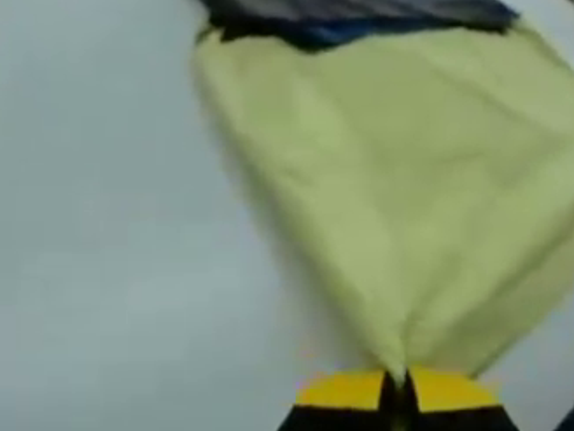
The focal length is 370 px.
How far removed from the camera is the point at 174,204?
0.509ft

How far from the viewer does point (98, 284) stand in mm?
134

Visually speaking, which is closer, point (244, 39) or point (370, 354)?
point (370, 354)

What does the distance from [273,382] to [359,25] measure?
23.2 cm

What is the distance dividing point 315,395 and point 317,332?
3.4cm

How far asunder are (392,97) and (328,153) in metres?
0.064

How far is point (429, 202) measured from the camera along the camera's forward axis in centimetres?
16.4

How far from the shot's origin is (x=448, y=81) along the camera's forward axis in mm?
218

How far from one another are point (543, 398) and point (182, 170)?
19.0 centimetres

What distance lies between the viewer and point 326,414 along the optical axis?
8.9 cm

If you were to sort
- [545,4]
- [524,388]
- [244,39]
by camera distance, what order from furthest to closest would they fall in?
1. [545,4]
2. [244,39]
3. [524,388]

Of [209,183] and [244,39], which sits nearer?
[209,183]

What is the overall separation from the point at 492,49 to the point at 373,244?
0.762 feet

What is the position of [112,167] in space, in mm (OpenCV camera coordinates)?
(-84, -22, 162)

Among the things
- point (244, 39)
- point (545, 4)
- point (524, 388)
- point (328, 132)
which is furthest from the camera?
point (545, 4)

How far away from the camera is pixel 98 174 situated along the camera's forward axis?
15.9 centimetres

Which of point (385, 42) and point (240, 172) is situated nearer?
point (240, 172)

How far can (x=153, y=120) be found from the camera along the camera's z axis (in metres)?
0.179

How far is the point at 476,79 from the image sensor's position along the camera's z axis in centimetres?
22.5

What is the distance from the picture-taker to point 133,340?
0.125 metres

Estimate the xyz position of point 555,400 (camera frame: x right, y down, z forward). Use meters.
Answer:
(0.113, 0.086, 0.118)

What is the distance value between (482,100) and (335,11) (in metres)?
0.123

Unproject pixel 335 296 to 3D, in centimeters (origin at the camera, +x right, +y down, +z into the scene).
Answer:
(1.8, 3.1, 13.8)
